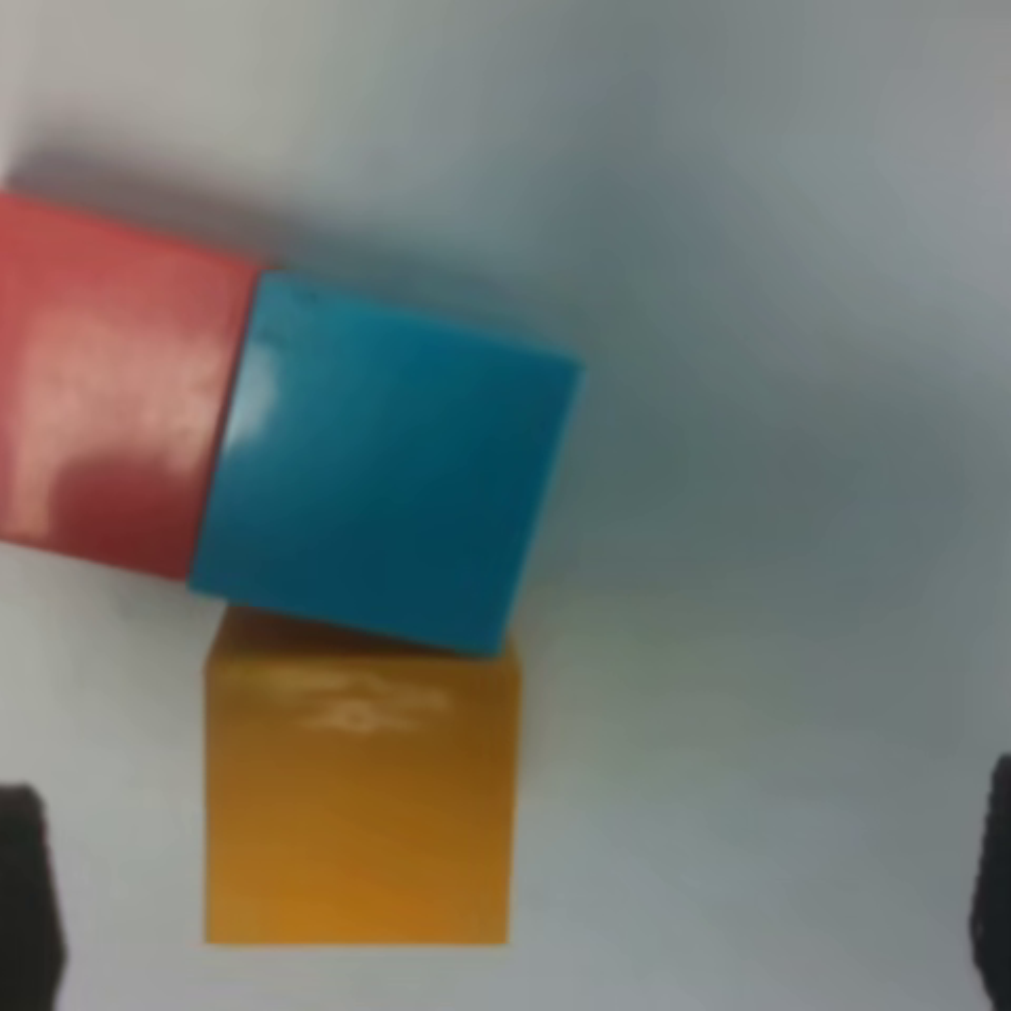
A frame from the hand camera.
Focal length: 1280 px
<question>From the camera's view, to catch the red block located at (60, 348) before it topples sideways into the orange block located at (359, 748), put the support on its left or right side?</question>
<answer>right</answer>
<question>To move the view from the red block located at (60, 348) over to the matte blue cube located at (392, 437), should the camera pan right or left?</question>
<answer>right</answer>
